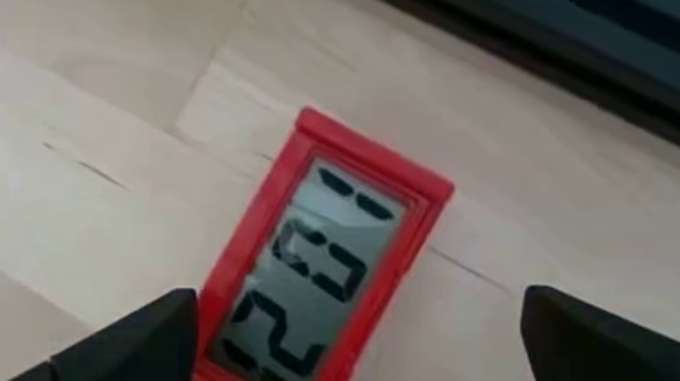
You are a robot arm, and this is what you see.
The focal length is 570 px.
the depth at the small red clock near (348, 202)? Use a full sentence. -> In camera coordinates, the small red clock near (348, 202) has a depth of 117 mm.
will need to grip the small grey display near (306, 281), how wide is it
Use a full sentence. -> To fit around the small grey display near (306, 281), the fingers should spread 22 mm.
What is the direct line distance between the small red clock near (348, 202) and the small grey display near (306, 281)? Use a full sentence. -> The straight-line distance between the small red clock near (348, 202) and the small grey display near (306, 281) is 18 mm.
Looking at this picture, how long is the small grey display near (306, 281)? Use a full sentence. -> In the real world, the longest dimension of the small grey display near (306, 281) is about 46 mm.
